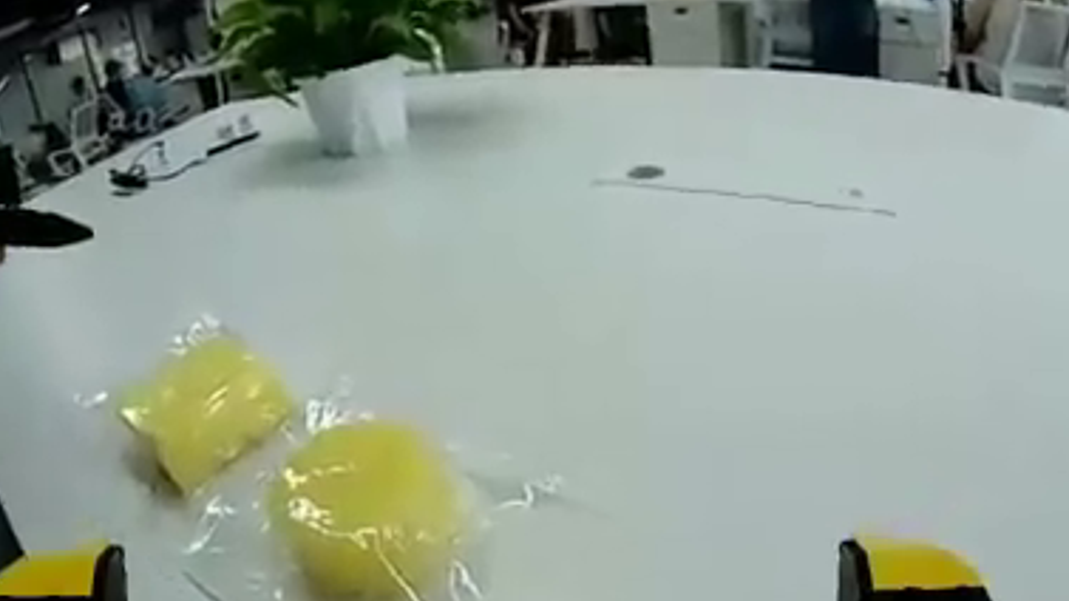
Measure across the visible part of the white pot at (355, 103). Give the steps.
Real size ~ 13.3 cm
Opposite edges: (315, 123), (403, 99)
Apparent size = sqrt((403 - 315)**2 + (123 - 99)**2) = 91 px
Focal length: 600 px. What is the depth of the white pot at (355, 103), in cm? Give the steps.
Distance = focal length * real size / apparent size = 600 * 13.3 / 91 = 87.7 cm
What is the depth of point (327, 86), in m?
0.779
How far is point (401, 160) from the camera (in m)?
0.782
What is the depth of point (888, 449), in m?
0.235
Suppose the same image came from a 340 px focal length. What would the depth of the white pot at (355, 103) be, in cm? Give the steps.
Distance = focal length * real size / apparent size = 340 * 13.3 / 91 = 49.7 cm
